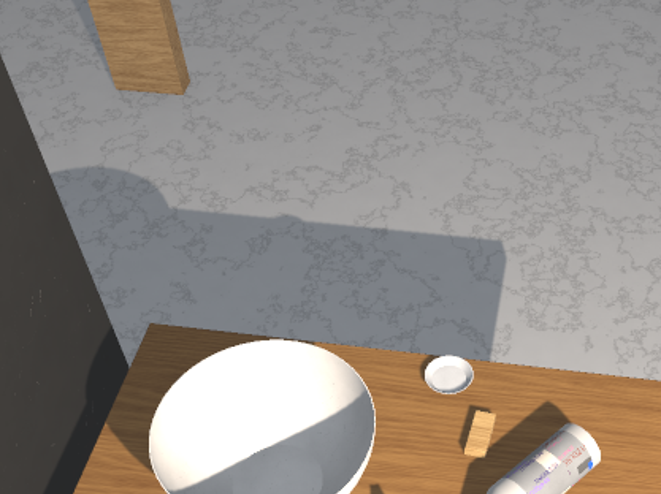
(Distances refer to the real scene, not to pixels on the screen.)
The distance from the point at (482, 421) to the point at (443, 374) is 9.8 centimeters.
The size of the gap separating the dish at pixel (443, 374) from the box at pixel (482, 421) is 3.6 centimeters.
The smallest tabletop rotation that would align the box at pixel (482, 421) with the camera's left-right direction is 71°.
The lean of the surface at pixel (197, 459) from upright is 38°.
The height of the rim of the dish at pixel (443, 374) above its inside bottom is 0.9 centimeters.
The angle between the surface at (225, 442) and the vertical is 42°.
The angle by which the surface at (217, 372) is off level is 73°.
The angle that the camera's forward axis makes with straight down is 46°.
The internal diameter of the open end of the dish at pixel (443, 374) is 6.0 centimeters.
